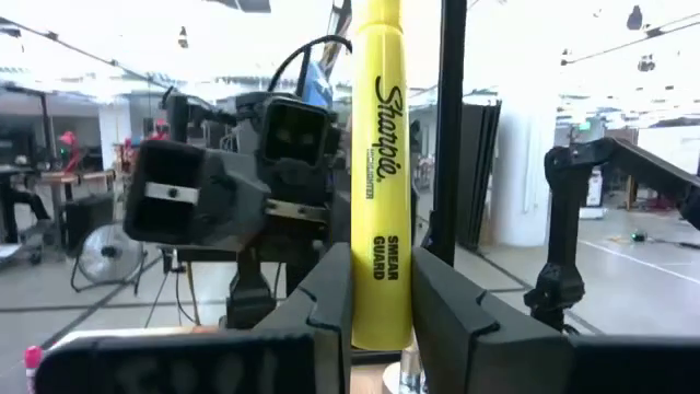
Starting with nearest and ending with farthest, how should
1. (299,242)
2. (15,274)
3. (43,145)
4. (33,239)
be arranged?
(299,242), (15,274), (33,239), (43,145)

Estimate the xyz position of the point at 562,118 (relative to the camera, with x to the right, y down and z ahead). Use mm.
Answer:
(2743, -1067, 4600)

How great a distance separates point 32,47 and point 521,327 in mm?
5835

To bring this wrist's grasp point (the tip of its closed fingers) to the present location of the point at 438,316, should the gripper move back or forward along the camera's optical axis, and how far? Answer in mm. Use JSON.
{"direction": "back", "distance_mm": 28}

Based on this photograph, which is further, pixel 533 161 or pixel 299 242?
pixel 533 161

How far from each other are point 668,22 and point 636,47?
0.448 meters

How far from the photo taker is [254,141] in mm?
295

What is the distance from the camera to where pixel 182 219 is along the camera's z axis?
21.6 cm

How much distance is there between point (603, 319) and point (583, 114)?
304.5cm

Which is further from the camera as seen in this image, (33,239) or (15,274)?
(33,239)

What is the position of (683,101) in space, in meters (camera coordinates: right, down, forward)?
(3.848, -1.155, 4.091)

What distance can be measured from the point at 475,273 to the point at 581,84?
301.8cm

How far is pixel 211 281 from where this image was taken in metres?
3.000

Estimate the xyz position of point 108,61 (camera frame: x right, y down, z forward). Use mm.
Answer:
(-2987, -1692, 4282)

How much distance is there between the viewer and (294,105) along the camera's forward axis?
0.820ft

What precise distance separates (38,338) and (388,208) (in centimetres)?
309.4

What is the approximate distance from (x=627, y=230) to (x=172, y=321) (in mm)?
5313

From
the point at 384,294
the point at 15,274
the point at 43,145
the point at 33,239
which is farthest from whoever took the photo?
the point at 43,145

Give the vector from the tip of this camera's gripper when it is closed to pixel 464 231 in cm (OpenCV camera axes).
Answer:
(124.8, 33.4, 389.9)

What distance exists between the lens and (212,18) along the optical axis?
3.989 m

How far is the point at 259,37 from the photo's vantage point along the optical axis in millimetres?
3985

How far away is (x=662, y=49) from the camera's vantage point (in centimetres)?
404.7

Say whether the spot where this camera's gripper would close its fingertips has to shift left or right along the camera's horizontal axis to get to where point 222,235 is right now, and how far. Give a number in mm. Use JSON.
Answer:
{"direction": "left", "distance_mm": 83}

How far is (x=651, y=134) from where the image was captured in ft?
14.198

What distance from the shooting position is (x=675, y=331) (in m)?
2.377

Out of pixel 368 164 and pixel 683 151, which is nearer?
pixel 368 164

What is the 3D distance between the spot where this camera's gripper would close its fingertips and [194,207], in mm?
154
